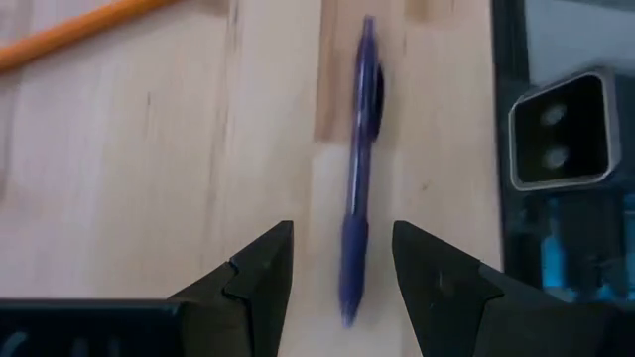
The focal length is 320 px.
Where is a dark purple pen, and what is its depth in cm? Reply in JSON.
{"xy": [369, 77], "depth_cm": 15.2}
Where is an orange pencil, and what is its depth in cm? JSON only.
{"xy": [104, 21], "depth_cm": 13.9}
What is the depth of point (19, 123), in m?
0.130
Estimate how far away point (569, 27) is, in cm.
17.7
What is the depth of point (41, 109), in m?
0.132
